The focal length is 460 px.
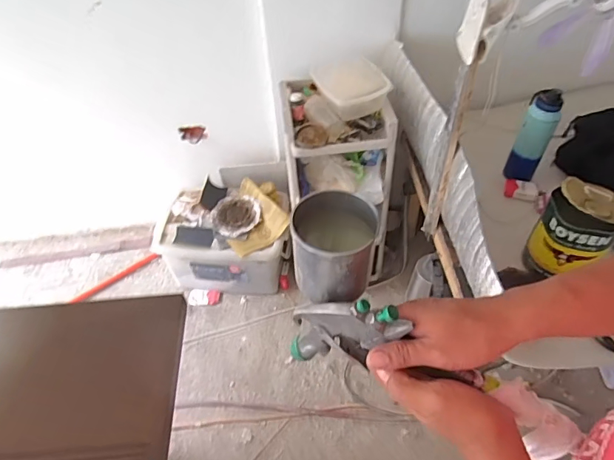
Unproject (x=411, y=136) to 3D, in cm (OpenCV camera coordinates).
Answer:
(32.7, -29.2, 143.4)

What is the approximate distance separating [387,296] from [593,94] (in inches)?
43.71

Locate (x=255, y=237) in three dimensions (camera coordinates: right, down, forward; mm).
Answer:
(-182, 25, 1628)

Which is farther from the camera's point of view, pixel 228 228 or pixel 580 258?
pixel 228 228

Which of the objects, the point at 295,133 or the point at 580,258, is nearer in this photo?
the point at 580,258

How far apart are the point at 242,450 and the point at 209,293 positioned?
0.606 metres

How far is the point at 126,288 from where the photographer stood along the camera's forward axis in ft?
5.993

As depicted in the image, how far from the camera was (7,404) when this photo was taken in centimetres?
85.3

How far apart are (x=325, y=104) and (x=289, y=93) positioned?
115 millimetres

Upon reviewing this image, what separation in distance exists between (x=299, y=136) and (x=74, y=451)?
0.920 meters

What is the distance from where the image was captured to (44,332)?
36.94 inches

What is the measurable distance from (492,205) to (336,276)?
107.4cm

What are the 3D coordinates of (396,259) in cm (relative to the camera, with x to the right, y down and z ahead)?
(36.4, 11.8, 185.7)

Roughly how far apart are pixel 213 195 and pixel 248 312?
0.471m

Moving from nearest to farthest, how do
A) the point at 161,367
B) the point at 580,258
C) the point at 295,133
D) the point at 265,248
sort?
the point at 161,367 < the point at 580,258 < the point at 295,133 < the point at 265,248

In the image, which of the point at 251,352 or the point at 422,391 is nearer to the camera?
the point at 422,391

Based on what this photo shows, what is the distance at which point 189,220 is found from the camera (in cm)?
169.0

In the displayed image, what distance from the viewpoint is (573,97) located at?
1765 millimetres

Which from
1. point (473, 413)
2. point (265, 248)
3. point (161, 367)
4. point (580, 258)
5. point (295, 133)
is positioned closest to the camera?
point (473, 413)

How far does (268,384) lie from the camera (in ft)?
5.049

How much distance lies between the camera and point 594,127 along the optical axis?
1352 mm

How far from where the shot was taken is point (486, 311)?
0.382 metres

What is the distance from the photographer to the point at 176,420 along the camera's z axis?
4.811ft
